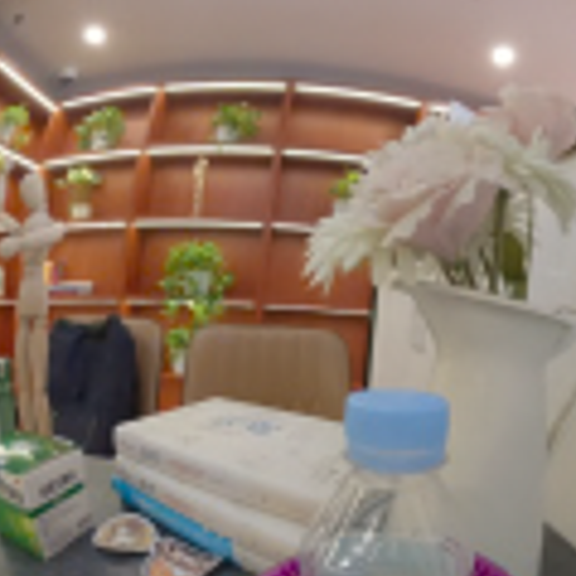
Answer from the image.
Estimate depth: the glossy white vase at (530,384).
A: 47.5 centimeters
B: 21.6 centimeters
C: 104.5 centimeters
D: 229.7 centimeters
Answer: B: 21.6 centimeters
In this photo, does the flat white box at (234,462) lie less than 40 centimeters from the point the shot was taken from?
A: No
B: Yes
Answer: B: Yes
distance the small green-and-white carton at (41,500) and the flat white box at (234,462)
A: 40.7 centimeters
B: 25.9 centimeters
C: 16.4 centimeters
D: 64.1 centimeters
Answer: C: 16.4 centimeters
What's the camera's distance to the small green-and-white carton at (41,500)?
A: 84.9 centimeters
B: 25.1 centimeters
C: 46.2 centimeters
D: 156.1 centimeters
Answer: B: 25.1 centimeters
